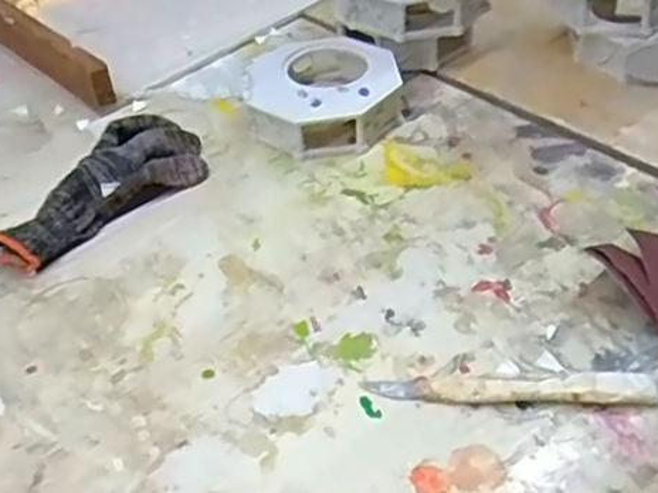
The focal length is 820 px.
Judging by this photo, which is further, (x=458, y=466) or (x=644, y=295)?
(x=644, y=295)

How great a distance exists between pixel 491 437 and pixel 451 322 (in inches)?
3.16

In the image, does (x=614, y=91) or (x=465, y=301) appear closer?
(x=465, y=301)

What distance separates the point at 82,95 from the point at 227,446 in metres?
0.365

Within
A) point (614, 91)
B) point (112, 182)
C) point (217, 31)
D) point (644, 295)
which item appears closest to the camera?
point (644, 295)

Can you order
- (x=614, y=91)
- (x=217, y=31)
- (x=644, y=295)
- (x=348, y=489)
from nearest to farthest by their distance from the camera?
(x=348, y=489), (x=644, y=295), (x=614, y=91), (x=217, y=31)

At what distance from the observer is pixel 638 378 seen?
1.411 ft

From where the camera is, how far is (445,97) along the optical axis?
65.5 centimetres

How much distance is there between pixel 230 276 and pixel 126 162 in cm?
12.9

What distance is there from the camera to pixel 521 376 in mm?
438

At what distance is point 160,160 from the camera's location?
22.81 inches

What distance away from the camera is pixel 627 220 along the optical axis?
534 millimetres

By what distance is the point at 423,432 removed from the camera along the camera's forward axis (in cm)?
42.1

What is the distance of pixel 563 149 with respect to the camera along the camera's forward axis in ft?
1.952

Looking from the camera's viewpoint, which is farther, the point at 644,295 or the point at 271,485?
the point at 644,295

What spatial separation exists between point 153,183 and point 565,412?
313 mm

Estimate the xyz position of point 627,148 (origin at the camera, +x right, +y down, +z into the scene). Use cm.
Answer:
(20.8, -6.9, 58.0)

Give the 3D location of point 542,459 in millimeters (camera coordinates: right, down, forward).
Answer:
(104, 105, 406)

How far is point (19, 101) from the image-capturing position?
68.8cm

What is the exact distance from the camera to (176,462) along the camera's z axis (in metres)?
0.414

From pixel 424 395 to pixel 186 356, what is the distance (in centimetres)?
13.7

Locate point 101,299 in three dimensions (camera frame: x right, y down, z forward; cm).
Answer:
(-14.2, 3.3, 50.8)

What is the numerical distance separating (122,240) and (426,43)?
11.68 inches
